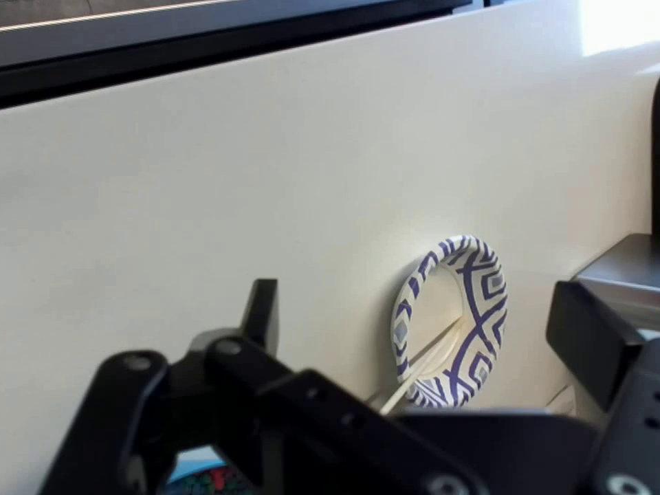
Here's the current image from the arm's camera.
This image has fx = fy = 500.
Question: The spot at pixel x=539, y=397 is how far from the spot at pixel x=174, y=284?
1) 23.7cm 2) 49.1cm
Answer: 2

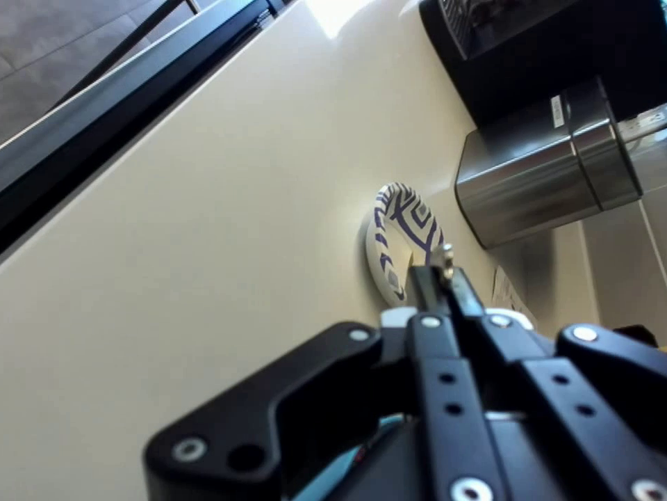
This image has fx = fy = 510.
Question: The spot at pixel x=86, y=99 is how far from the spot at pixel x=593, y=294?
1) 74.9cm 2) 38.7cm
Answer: 1

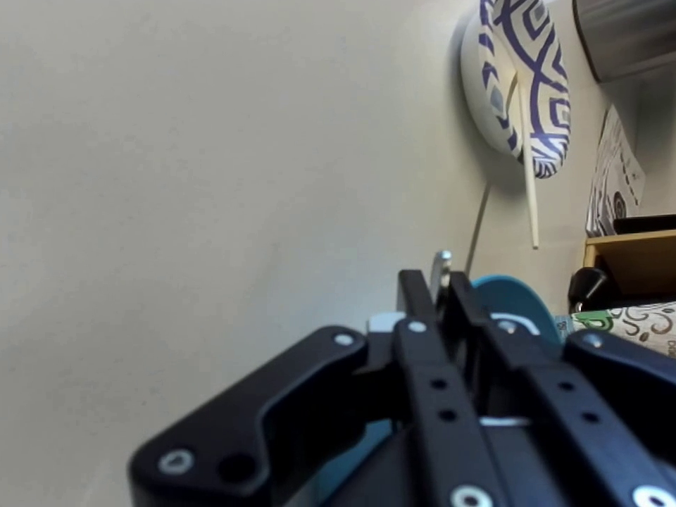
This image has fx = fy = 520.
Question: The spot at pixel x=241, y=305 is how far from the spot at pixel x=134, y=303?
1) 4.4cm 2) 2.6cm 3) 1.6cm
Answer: 1

